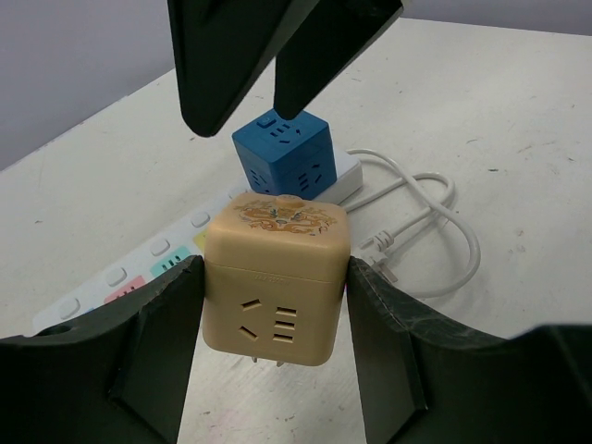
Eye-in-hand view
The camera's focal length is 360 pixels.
Query: Which direction should the tan cube plug be pushed, toward the camera or away from the camera, so it ends up the same distance from the lens as the power strip?
Result: away from the camera
Query: If pixel size alone were used to judge real size, would that method overestimate or underestimate the tan cube plug relative to the power strip?
Result: overestimate
Query: If I'm facing the camera, should I look to my right or left of the power strip to find the tan cube plug?
Result: left
Query: To guide a person at the camera from the power strip to the tan cube plug, do I say go left or right?
Result: right
